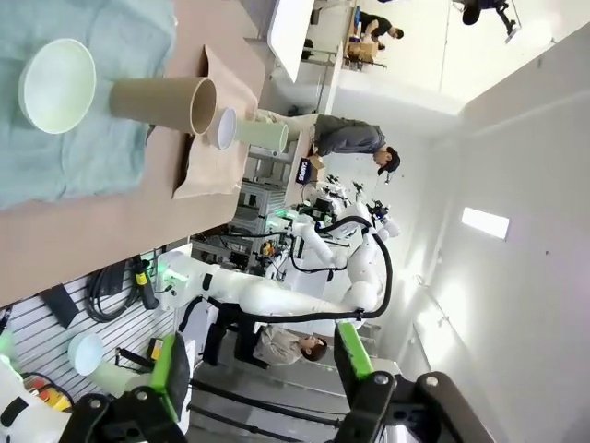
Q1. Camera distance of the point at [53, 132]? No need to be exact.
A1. Around 12in.

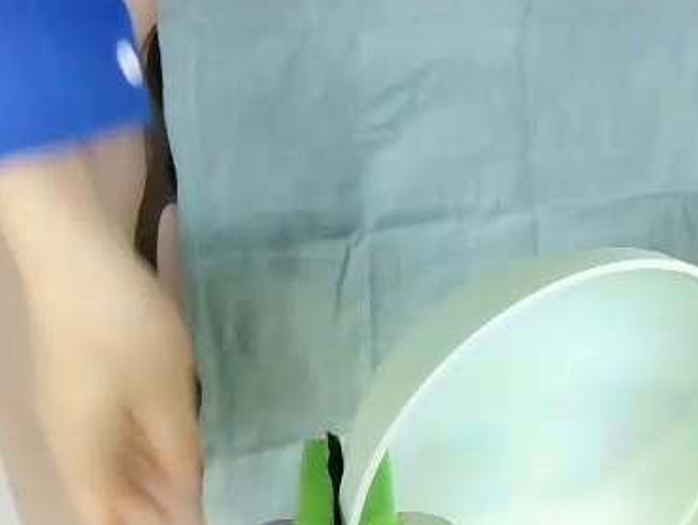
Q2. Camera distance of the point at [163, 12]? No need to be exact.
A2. Around 13in.

